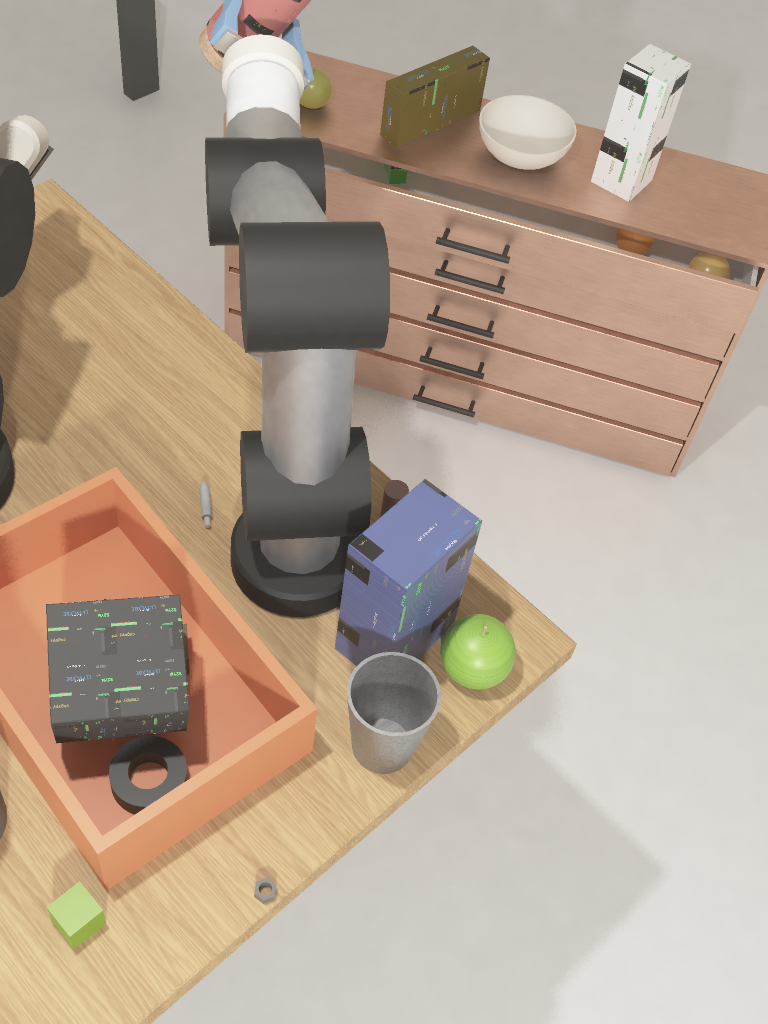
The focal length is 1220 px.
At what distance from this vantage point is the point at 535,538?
2124 millimetres

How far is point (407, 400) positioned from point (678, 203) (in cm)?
62.8

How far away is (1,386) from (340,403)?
0.348 m

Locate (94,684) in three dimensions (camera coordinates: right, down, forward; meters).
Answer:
(-0.222, 0.132, 0.938)

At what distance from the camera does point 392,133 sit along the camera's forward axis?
1.902m

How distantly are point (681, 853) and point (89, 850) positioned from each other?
1.134 meters

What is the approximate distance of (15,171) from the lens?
946 mm

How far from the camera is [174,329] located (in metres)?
1.313

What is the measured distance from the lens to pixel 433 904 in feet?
5.640

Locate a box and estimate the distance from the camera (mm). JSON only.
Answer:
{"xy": [406, 576], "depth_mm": 955}

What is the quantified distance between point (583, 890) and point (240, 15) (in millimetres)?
1242

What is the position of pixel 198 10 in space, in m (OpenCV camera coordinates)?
(-0.453, -1.226, 2.991)

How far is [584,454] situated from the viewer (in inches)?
88.63

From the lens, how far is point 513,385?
85.31 inches

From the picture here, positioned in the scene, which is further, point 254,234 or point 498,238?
point 498,238

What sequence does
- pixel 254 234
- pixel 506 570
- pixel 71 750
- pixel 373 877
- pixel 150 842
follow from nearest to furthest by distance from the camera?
pixel 254 234
pixel 150 842
pixel 71 750
pixel 373 877
pixel 506 570

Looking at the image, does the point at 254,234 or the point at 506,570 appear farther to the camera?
the point at 506,570

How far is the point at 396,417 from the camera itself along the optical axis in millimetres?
2260

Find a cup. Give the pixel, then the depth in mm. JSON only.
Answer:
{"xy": [392, 707], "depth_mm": 1042}
